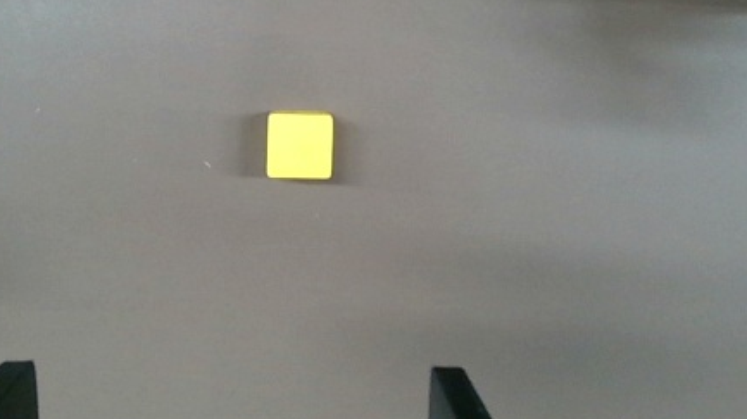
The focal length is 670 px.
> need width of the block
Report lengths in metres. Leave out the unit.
0.049
